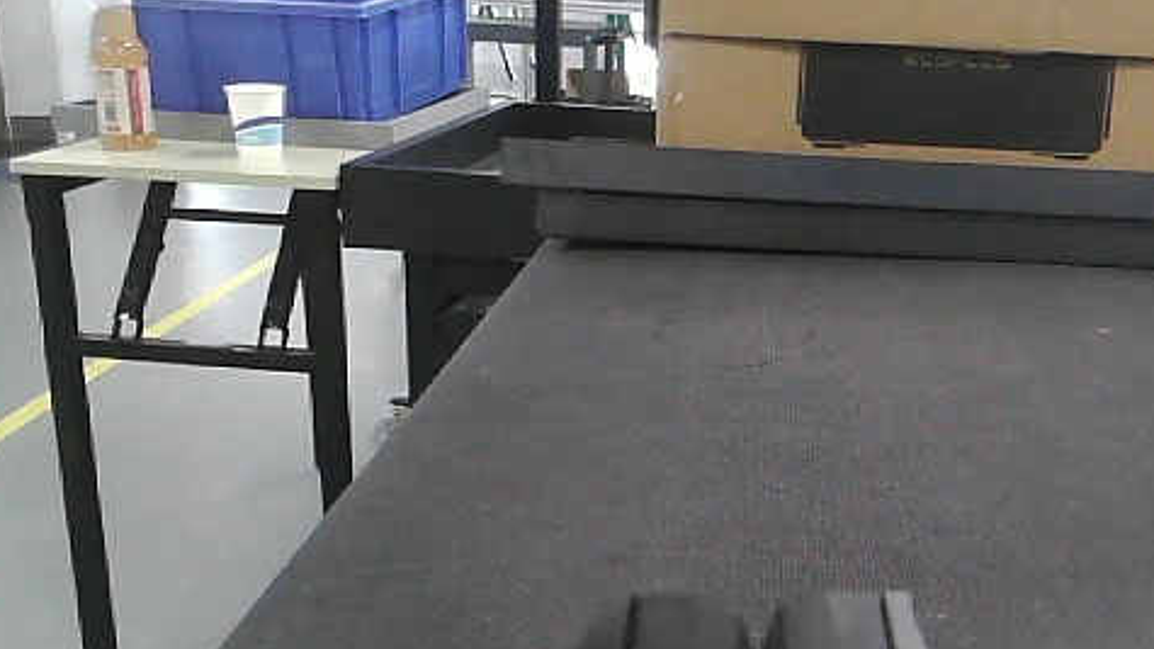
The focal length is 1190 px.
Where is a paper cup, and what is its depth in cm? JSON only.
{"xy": [253, 103], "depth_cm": 141.8}
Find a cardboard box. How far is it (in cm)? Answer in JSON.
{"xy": [934, 18], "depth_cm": 91.3}
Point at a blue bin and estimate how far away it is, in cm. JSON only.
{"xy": [360, 44], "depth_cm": 149.0}
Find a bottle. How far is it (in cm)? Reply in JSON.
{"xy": [122, 81], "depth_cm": 141.2}
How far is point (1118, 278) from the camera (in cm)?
90.9
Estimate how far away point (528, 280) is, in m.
0.863
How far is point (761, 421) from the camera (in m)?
0.615
